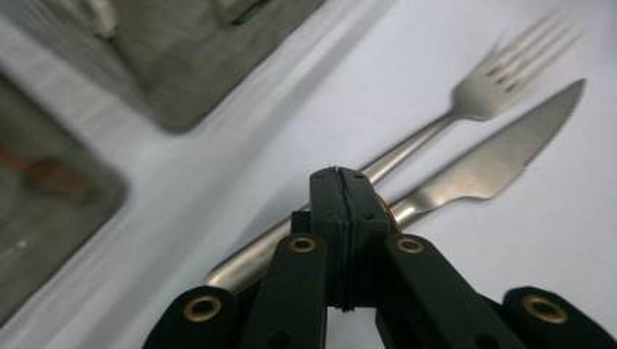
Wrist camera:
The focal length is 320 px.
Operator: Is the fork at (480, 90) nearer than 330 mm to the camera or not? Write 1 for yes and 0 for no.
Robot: 1
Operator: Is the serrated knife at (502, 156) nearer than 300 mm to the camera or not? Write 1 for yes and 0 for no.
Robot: 1
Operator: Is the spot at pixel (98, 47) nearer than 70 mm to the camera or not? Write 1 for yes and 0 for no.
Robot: 0
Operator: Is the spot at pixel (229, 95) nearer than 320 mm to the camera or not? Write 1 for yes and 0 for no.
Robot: 1
